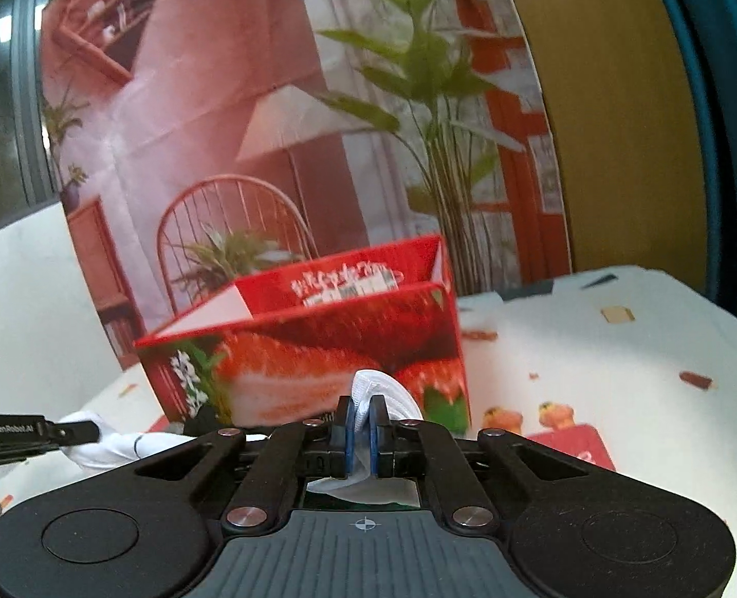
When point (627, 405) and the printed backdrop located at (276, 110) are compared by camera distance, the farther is the printed backdrop located at (276, 110).
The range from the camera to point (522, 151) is 0.69 metres.
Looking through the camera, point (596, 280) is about 0.58 metres away.
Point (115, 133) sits 0.81 metres from the camera.
